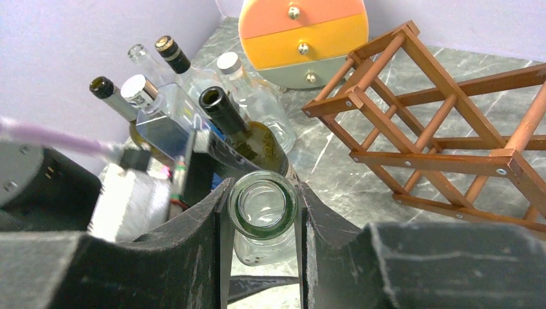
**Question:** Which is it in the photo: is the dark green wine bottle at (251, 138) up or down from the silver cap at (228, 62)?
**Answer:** down

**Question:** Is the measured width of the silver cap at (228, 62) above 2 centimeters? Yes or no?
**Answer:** yes

